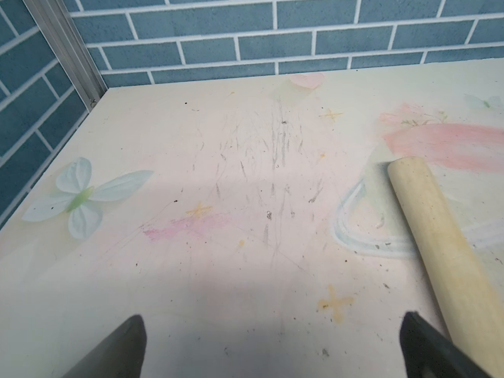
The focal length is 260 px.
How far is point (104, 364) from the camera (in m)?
0.070
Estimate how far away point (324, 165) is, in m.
0.264
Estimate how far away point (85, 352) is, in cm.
16.3
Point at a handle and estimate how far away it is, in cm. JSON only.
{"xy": [484, 334], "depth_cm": 14.3}
